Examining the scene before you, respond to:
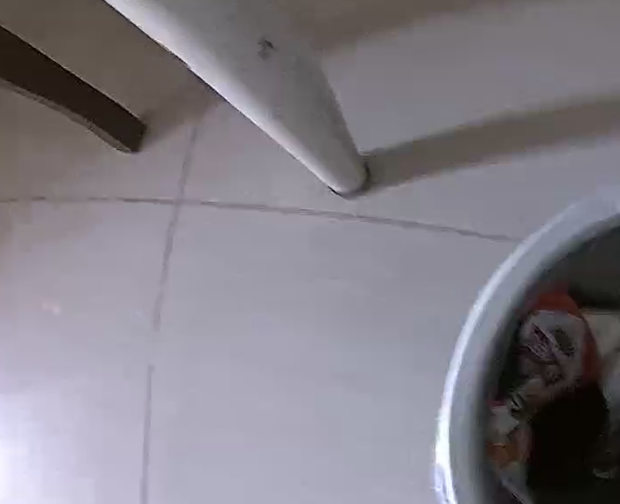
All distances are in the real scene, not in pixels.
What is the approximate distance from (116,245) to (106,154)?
11.9 cm

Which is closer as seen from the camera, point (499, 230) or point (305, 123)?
point (305, 123)

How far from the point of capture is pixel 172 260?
576mm

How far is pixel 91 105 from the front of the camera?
20.66 inches

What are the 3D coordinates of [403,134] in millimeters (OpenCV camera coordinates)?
(88, -119, 528)

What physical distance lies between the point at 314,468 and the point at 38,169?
1.729 feet

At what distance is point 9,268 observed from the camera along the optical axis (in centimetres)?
65.3

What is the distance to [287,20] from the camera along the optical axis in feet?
0.834

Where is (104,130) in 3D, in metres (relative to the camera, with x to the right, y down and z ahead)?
(-0.230, -0.141, 0.558)

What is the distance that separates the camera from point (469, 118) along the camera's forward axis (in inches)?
20.19

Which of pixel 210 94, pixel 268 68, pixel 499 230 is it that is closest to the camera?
pixel 268 68

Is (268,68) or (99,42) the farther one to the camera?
(99,42)

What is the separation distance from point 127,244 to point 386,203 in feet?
0.969

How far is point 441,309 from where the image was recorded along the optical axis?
0.487 metres

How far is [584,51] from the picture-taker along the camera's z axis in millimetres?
493

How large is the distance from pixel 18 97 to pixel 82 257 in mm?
307

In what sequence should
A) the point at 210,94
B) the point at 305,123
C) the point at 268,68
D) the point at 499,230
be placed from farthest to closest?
the point at 210,94 → the point at 499,230 → the point at 305,123 → the point at 268,68

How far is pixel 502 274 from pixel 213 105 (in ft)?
1.467

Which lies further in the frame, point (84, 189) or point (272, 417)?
point (84, 189)

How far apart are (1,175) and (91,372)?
33.4cm

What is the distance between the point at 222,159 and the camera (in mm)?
578

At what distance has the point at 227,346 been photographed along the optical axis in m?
0.541

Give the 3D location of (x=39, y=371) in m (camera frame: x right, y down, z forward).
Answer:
(-0.351, 0.127, 0.614)
